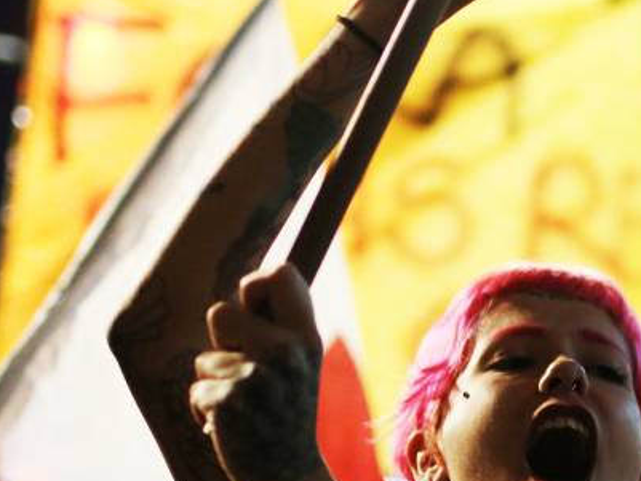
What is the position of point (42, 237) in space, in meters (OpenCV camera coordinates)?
(-0.67, -0.01, 3.89)

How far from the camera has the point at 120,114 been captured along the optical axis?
165 inches

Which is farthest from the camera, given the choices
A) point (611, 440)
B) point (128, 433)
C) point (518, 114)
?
point (518, 114)

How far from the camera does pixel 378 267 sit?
3.97m

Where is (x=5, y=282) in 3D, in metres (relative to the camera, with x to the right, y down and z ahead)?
(-0.76, 0.10, 3.89)

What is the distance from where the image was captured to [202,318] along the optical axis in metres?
1.84

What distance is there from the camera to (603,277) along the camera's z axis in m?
2.06

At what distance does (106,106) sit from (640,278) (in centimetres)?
147

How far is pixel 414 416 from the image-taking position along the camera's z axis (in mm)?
2124

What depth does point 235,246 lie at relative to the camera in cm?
183

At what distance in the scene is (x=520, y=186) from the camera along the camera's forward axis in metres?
4.12

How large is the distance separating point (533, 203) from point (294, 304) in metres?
2.81

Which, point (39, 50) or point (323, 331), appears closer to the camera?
point (323, 331)

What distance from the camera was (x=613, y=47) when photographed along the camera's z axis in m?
4.24

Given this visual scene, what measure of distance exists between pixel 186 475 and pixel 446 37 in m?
2.57

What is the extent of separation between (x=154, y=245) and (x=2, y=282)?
3.65ft

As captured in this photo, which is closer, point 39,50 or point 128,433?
point 128,433

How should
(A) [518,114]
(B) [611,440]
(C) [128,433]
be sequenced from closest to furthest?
(B) [611,440]
(C) [128,433]
(A) [518,114]

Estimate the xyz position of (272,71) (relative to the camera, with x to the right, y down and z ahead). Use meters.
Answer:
(-0.10, -0.34, 3.20)

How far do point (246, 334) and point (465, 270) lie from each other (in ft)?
8.78

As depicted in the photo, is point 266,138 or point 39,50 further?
point 39,50

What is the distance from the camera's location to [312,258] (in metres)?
1.47

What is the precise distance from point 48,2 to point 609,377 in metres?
2.80
